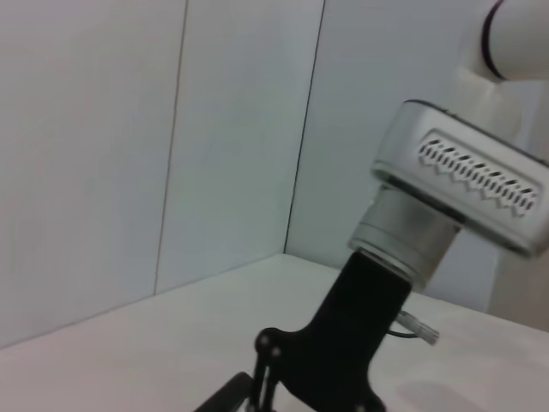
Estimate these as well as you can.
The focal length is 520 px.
Query: Find the real distance, not the image one, between the spot at (x=145, y=303) and the spot at (x=449, y=367). Answer in millimeters.
Result: 401 millimetres
Query: distance the spot at (x=20, y=241) and the spot at (x=288, y=17)
Answer in millimeters.
Result: 569 millimetres
Query: From the spot at (x=160, y=300), how far is the spot at (x=218, y=343) (millimeters)?
Result: 131 millimetres
Query: Which is further into the scene, the spot at (x=267, y=211) or the spot at (x=145, y=303)?
Result: the spot at (x=267, y=211)
Query: Identify the one closer to the camera: the spot at (x=20, y=241) or the spot at (x=218, y=343).
Result: the spot at (x=20, y=241)
Query: Pick the nearer of the spot at (x=288, y=17) and the spot at (x=449, y=367).
Result: the spot at (x=449, y=367)
Query: So how far away from us is the spot at (x=160, y=300) in this picture (millimeters)?
Result: 708 millimetres
